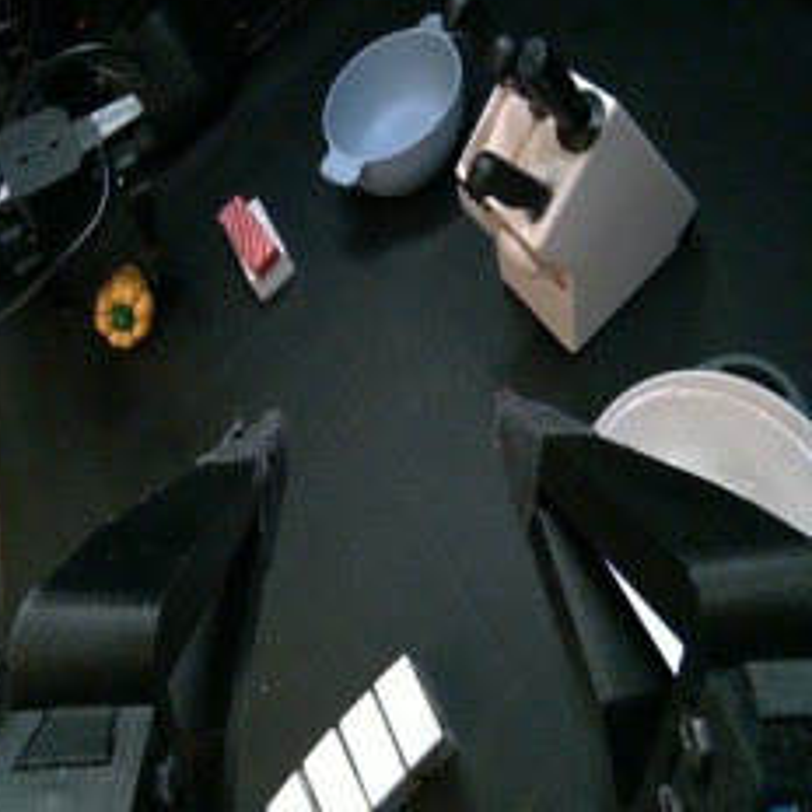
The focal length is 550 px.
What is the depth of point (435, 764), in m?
0.285
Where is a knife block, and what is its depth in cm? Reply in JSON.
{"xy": [617, 211], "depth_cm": 30.5}
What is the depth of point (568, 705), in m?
0.282
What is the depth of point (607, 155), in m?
0.278
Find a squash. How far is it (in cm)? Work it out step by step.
Pixel: (127, 306)
Opposite edges: (96, 308), (152, 308)
Span in the image = 152 - 96 = 56 px
Actual span ≈ 4.9 cm
Depth = focal length × actual span / span in the image = 550 × 4.9 / 56 = 48.1 cm
